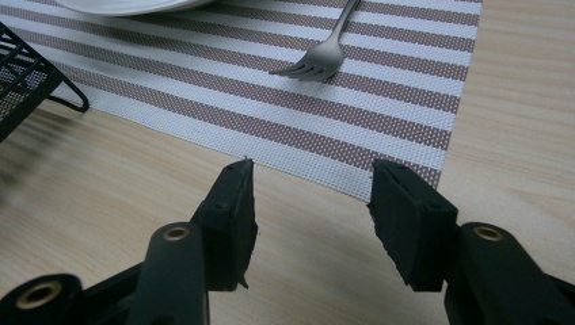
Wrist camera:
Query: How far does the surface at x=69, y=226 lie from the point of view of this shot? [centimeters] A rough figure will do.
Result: approximately 15 cm
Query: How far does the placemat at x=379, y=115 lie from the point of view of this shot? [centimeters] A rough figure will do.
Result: approximately 15 cm
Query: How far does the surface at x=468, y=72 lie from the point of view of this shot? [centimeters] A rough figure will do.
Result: approximately 16 cm
